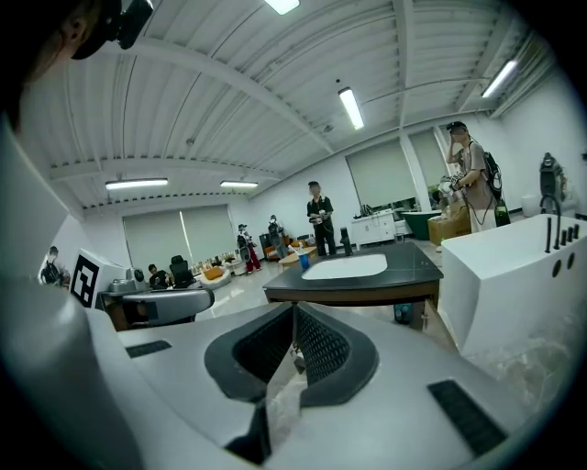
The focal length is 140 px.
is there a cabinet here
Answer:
Yes.
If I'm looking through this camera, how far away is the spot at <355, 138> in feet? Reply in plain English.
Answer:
The range from the camera to the spot at <355, 138> is 10.0 feet.
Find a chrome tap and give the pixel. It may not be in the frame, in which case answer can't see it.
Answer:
can't see it
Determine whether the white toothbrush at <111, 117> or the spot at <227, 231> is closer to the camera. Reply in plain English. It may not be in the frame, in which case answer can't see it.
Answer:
can't see it
